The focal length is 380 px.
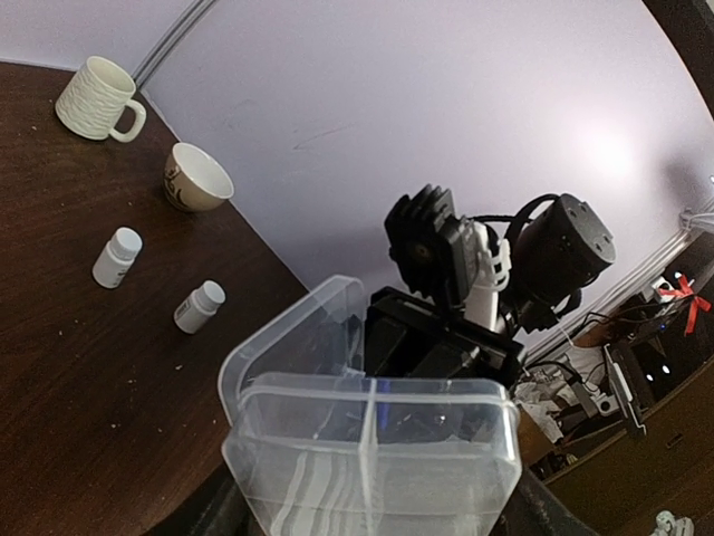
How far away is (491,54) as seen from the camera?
23.10 inches

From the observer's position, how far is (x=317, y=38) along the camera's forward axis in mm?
612

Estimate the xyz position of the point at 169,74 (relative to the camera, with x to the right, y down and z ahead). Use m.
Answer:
(-0.428, -0.443, 0.653)

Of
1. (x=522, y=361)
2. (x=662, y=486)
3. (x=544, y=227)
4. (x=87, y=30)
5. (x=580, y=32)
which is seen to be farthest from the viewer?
(x=662, y=486)

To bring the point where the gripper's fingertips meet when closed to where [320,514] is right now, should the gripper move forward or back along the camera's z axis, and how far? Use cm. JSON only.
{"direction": "back", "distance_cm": 2.3}

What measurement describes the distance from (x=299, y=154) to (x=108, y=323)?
0.492 meters

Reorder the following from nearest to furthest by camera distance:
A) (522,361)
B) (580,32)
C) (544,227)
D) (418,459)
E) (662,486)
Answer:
(418,459) → (522,361) → (544,227) → (580,32) → (662,486)

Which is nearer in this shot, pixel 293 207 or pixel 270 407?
pixel 270 407

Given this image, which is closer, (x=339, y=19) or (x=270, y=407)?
(x=270, y=407)

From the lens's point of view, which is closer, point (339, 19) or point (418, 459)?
point (418, 459)

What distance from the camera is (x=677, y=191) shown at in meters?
0.607

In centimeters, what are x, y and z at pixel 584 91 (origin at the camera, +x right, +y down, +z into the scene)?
(41.9, -36.4, 58.2)

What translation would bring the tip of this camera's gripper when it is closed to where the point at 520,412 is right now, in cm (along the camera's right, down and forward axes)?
(35.2, 25.4, 68.8)

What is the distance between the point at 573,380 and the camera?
73.2cm

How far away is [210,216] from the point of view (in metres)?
0.567

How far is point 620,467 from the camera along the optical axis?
85.20 inches

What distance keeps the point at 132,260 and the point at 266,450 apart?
12.75 inches

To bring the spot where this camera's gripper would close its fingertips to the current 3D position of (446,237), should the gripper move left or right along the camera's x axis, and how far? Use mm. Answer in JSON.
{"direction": "right", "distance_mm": 31}

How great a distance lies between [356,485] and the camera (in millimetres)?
67

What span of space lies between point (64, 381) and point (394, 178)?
602 millimetres

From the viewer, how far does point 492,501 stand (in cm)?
6.8

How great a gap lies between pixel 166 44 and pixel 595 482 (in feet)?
11.212

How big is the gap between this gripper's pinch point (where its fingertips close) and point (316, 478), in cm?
3.1

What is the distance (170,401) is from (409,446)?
0.312m

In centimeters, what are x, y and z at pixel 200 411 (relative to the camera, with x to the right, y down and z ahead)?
(-16.0, 12.7, 32.2)

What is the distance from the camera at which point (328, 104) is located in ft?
2.129

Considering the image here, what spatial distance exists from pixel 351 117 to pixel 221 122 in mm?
268
